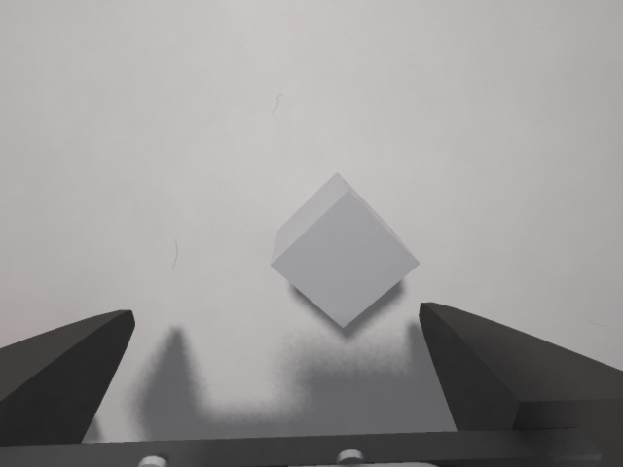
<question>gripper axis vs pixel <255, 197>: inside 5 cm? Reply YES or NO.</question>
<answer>YES.</answer>
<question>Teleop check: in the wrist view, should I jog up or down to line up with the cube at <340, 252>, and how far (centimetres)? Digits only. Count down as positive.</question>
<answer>-2.4</answer>
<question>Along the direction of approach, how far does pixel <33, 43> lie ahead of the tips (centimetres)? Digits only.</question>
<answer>3.4</answer>
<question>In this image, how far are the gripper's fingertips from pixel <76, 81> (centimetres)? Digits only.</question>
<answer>10.6</answer>
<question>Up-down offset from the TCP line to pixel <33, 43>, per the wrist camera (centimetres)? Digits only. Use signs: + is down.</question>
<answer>-8.4</answer>
